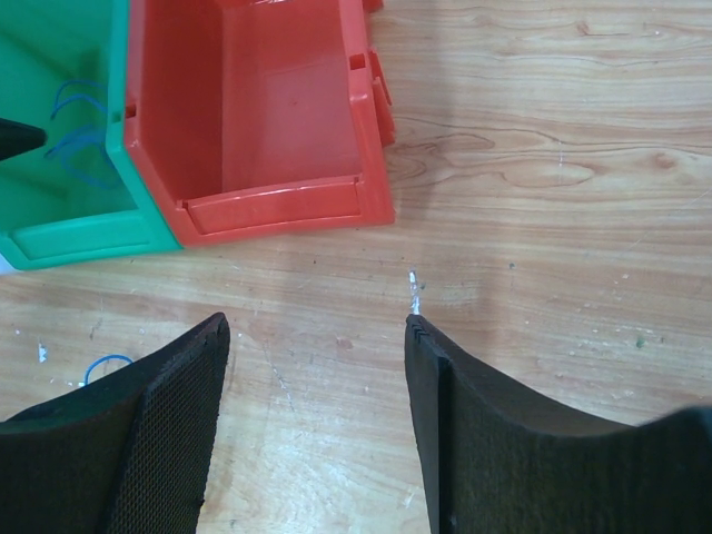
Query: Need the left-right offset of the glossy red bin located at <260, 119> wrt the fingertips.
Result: left 1.7 in
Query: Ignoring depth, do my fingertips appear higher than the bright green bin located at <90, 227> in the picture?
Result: no
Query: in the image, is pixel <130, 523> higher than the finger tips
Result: no
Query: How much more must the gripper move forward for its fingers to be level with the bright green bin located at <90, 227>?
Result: 4.2 in
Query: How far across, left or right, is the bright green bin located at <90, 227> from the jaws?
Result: left 5.3 in
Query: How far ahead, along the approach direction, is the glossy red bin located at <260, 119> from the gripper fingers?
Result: 7.1 in
